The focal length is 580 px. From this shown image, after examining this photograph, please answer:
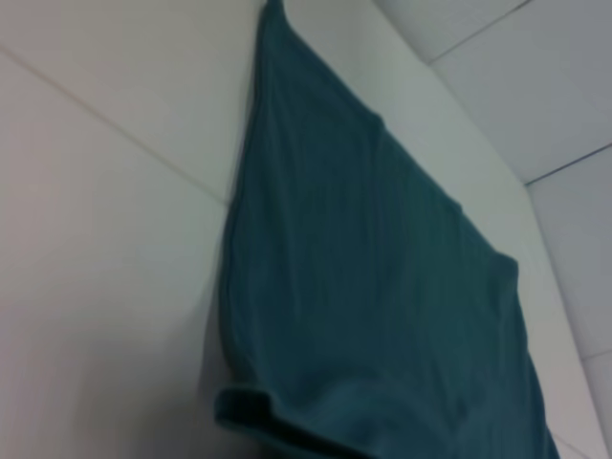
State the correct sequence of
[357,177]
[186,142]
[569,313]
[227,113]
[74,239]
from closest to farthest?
[74,239]
[186,142]
[227,113]
[357,177]
[569,313]

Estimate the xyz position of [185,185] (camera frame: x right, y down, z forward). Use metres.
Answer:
(-0.070, -0.030, 0.359)

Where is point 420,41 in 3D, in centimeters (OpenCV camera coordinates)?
(18.8, -30.2, 92.1)

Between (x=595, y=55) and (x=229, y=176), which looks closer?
(x=229, y=176)

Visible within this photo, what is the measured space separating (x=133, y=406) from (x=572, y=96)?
965 mm

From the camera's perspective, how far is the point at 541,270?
3.286ft

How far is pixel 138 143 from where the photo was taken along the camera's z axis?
34.0 cm

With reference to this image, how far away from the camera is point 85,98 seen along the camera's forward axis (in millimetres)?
322

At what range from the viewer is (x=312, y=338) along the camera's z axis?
388mm

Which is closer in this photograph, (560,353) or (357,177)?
(357,177)

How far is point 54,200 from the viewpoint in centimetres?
27.8

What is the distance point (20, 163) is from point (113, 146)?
0.197 ft

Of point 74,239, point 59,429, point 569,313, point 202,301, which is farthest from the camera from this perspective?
point 569,313

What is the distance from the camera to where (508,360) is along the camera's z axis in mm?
670

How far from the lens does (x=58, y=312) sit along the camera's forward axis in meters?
0.256

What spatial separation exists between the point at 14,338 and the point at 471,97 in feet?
2.996

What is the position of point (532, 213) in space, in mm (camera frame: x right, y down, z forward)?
(441, -38, 1116)

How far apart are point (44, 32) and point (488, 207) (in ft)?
2.359

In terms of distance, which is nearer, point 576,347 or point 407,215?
point 407,215

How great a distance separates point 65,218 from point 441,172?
23.25 inches

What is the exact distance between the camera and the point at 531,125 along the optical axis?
1.053m

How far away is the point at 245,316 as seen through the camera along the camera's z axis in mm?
346

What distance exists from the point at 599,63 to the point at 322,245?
737 millimetres
